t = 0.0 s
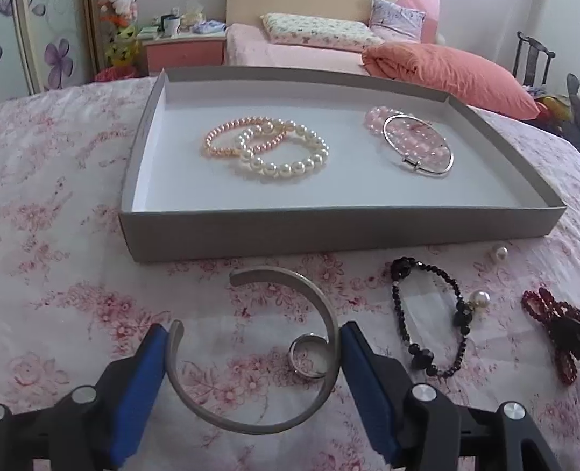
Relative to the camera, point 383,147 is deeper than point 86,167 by 6.6 centimeters.
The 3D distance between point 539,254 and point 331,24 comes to 191.7 centimeters.
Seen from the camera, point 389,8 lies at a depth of 171.0 centimeters.
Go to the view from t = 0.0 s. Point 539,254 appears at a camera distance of 21.4 centimeters.
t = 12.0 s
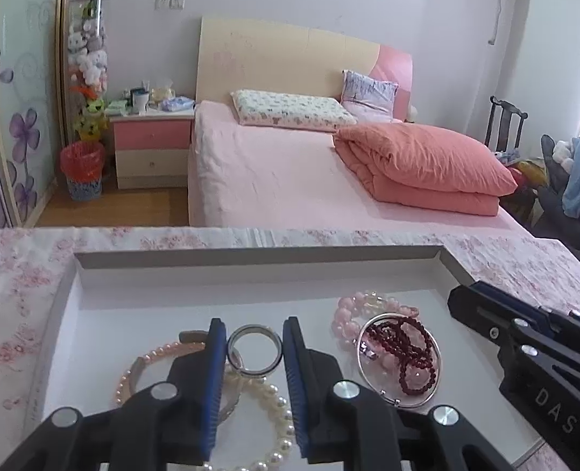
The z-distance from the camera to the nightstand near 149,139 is 164.0 centimeters.
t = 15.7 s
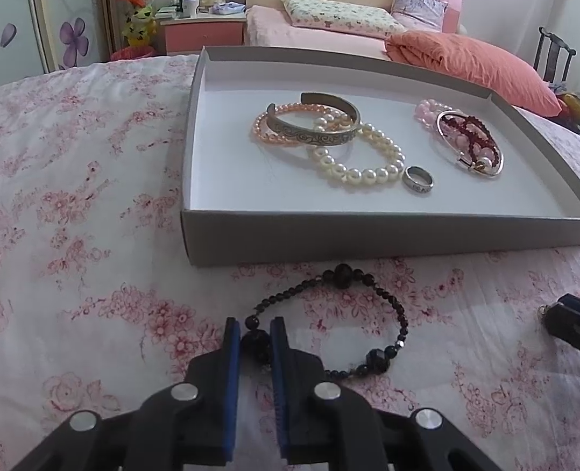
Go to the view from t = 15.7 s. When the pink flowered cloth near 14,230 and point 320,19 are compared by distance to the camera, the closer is the pink flowered cloth near 14,230.
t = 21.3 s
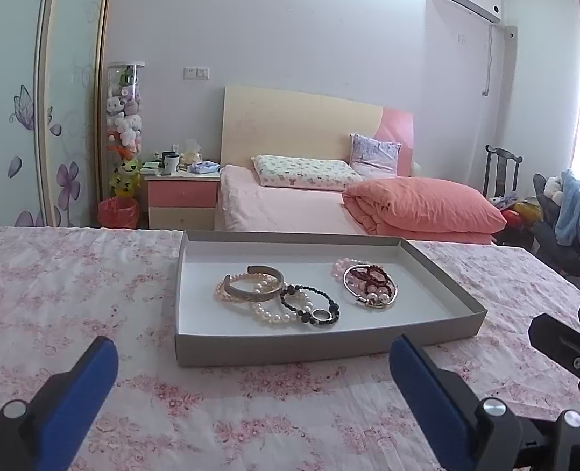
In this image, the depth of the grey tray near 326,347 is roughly 26.7 centimeters.
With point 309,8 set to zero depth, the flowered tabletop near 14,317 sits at -174.7 centimeters.
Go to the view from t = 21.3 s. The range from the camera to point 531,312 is 39.5 centimeters.
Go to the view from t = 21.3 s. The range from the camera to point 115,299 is 30.7 centimeters.
